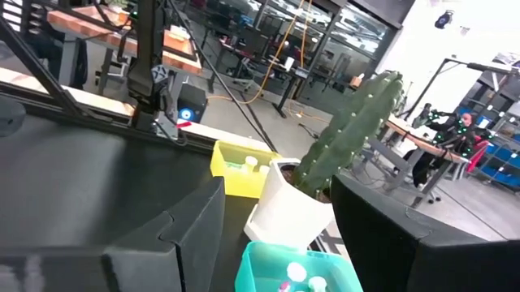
if the hand moves 30 cm straight ahead, does it still fall short of the teal bin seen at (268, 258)
A: No
B: Yes
Answer: A
What vertical jog, in the end effector's frame, puts the fingertips in line with the teal bin?
A: 23.8 cm up
B: 23.8 cm down
Answer: B
